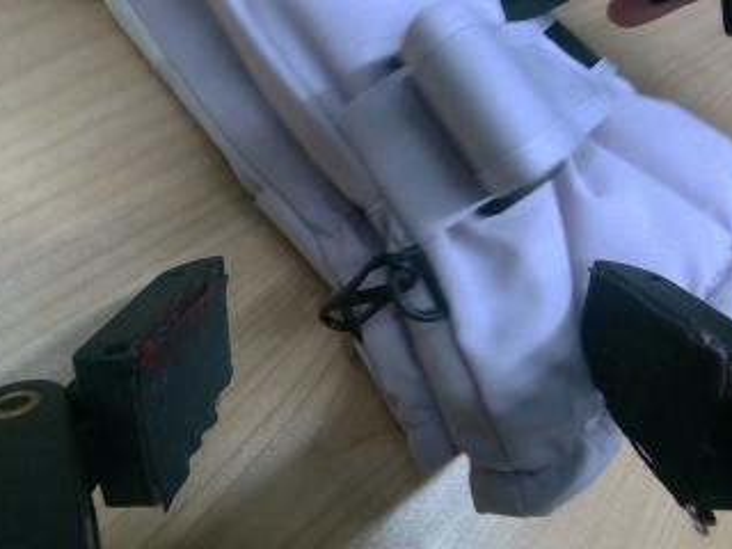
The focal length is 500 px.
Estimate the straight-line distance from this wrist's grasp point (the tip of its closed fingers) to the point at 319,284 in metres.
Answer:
0.02

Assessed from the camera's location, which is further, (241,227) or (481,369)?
(241,227)

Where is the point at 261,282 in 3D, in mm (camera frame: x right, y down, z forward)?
(-25, 2, 117)

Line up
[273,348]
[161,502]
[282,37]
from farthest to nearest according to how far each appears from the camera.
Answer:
[273,348] > [282,37] > [161,502]

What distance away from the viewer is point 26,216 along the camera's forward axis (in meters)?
0.10

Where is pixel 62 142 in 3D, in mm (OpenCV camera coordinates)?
(-70, -30, 112)

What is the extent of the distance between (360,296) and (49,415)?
4.9 centimetres

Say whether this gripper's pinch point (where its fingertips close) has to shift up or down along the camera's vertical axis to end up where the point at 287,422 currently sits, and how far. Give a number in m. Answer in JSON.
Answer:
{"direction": "down", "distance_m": 0.025}

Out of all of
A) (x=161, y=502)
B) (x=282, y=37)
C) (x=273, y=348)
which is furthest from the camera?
(x=273, y=348)

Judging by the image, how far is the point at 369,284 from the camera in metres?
0.09

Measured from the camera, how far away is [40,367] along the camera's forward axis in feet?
0.30

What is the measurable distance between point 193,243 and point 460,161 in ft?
0.22

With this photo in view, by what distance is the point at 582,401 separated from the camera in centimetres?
8.9

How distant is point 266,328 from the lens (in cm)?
11.3

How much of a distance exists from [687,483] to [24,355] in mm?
114

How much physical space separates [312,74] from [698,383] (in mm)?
76

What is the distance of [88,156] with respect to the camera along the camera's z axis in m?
0.11

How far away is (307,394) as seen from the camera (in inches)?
4.34

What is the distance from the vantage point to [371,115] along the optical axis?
79 mm

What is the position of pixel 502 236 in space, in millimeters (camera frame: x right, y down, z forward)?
(24, -7, 89)

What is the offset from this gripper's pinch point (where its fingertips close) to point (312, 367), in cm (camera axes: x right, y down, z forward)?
(-2.1, 1.5, 0.1)

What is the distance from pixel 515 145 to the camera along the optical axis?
0.07 m

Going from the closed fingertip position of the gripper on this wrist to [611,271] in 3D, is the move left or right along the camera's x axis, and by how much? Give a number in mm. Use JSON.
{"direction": "right", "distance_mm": 34}

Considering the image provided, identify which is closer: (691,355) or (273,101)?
(691,355)

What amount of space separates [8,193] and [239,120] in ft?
0.17
